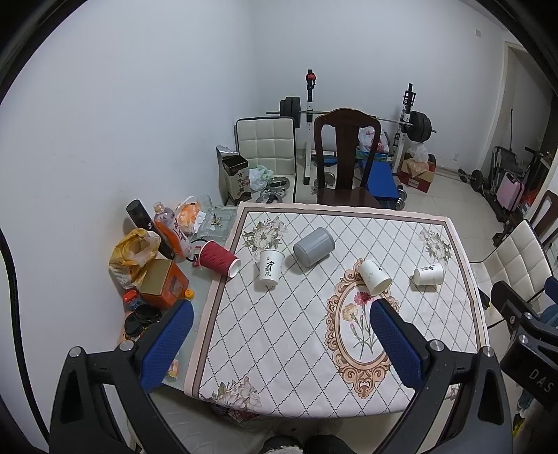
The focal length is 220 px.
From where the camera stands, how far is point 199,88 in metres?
0.793

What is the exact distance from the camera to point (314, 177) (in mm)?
2146

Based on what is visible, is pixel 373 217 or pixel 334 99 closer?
pixel 373 217

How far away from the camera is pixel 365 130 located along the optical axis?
6.004 ft

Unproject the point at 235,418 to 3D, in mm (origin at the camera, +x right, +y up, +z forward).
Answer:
(-152, -614, 519)

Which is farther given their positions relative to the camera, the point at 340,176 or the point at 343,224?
the point at 340,176

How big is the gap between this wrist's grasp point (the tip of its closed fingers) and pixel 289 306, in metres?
0.456

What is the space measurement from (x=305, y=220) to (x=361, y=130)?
1.660m

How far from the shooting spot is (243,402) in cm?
39.4

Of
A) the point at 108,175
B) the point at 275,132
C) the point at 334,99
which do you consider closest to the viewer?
the point at 108,175

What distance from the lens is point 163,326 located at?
0.290 ft

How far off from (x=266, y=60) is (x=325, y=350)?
2.279 metres

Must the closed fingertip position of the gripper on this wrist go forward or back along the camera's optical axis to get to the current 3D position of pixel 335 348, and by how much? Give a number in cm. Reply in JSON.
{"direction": "forward", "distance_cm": 34.3}

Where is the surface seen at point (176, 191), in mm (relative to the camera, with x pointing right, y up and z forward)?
(-430, 186, 802)

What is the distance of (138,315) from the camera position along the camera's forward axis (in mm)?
489

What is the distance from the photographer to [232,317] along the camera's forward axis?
547 mm

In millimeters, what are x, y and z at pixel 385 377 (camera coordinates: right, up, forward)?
(262, -350, 402)

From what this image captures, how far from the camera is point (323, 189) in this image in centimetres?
141.8

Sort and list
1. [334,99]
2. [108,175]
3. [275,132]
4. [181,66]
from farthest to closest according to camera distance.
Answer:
[334,99] → [275,132] → [181,66] → [108,175]

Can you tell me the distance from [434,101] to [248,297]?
2.628 meters

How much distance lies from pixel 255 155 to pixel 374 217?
0.981 metres

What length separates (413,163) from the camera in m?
1.809

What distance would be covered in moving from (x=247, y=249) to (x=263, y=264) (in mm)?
130

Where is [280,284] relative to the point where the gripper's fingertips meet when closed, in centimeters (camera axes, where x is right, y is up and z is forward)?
(0.1, -10.1, 47.6)

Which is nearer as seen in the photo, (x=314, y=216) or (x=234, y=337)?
(x=234, y=337)

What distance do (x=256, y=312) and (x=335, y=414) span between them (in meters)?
0.345

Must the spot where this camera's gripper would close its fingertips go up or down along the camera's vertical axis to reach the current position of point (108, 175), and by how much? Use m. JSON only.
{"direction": "up", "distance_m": 0.204}
